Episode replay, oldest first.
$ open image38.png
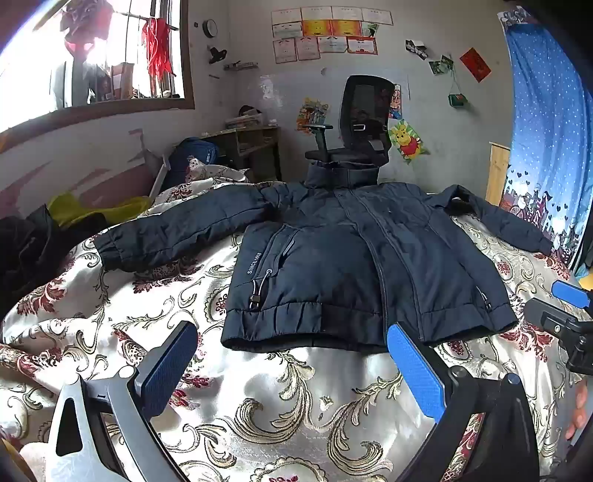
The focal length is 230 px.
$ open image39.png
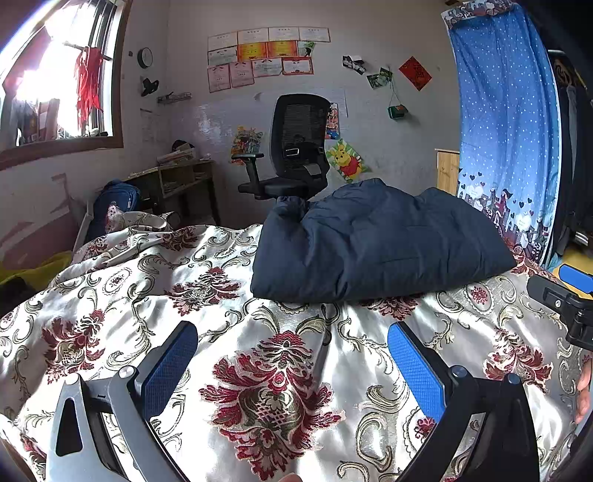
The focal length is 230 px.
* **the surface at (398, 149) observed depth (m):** 1.874
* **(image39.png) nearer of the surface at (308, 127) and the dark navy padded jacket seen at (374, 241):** dark navy padded jacket seen at (374, 241)
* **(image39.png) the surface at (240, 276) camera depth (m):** 0.481
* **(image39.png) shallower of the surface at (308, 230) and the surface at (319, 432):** surface at (319, 432)
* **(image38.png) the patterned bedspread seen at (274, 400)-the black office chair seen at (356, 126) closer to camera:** patterned bedspread
